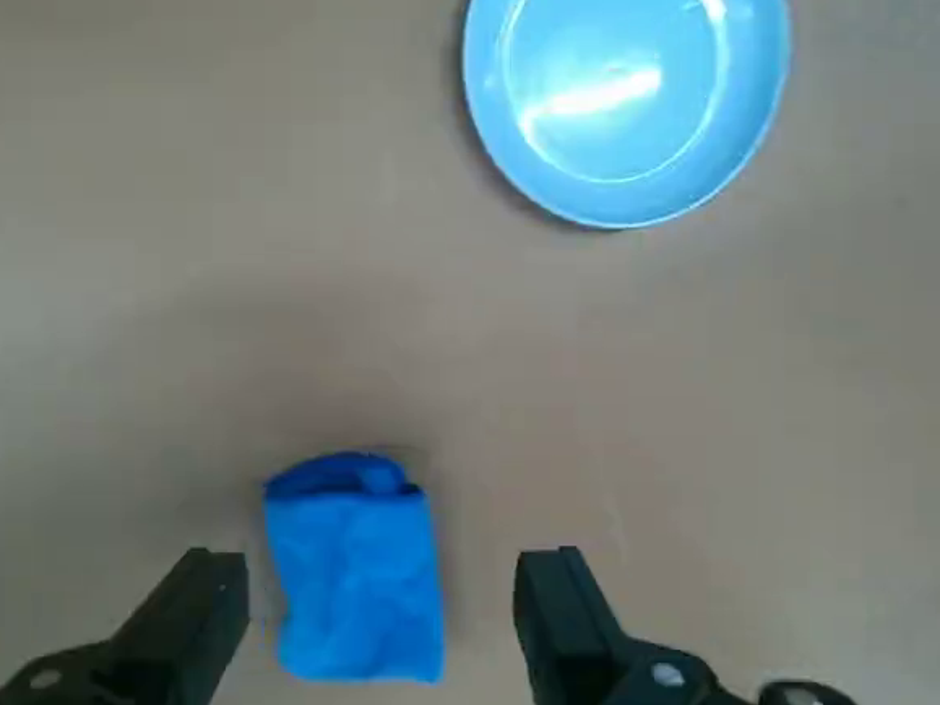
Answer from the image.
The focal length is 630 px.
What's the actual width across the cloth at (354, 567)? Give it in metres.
Approximately 0.106 m.
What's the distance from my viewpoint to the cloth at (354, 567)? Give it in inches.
Approximately 16.1 in.
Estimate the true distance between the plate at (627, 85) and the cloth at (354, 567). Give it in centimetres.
Approximately 35.4 cm.
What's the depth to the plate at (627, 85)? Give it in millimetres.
Approximately 392 mm.
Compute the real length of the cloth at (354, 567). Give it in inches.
Approximately 6.4 in.
